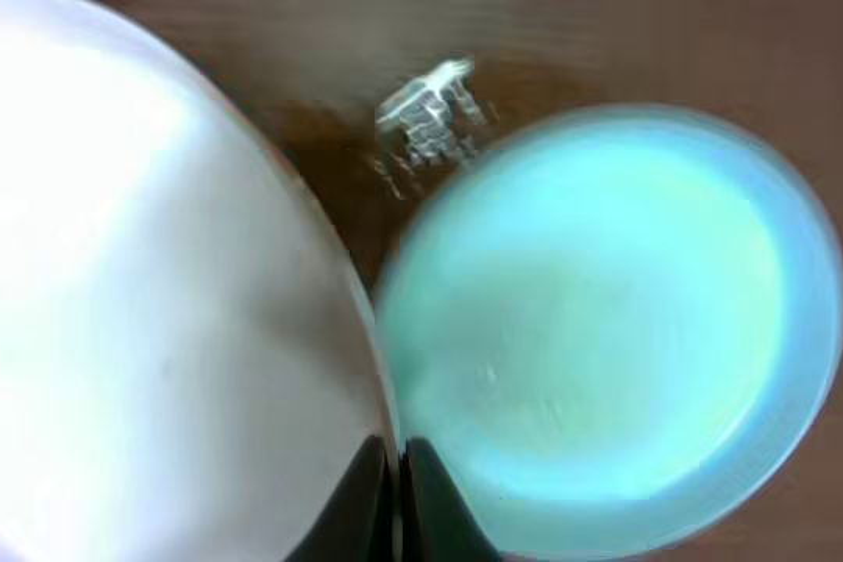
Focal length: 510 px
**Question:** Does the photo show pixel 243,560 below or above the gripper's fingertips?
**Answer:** Below

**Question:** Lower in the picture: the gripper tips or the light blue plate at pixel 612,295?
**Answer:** The gripper tips

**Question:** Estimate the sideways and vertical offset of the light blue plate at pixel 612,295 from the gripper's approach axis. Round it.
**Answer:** Right by 0.09 metres, down by 0.02 metres

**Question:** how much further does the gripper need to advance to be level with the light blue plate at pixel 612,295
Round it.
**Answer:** 0.12 metres

